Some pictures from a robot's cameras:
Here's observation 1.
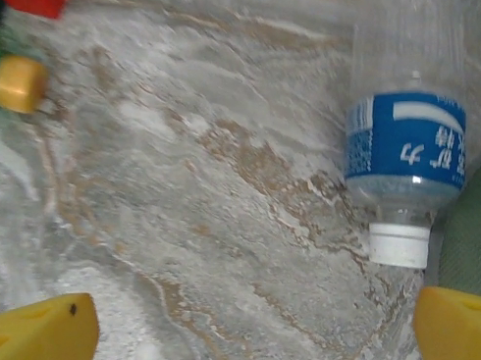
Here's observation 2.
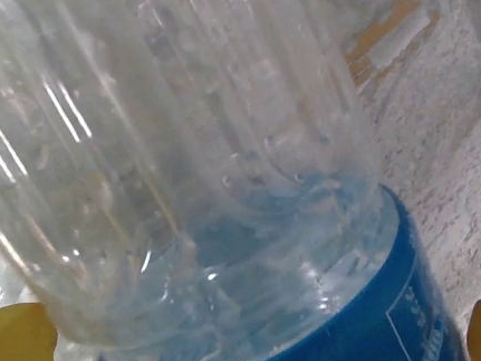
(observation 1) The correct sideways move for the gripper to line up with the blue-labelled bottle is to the right.
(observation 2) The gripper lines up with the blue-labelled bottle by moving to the left.
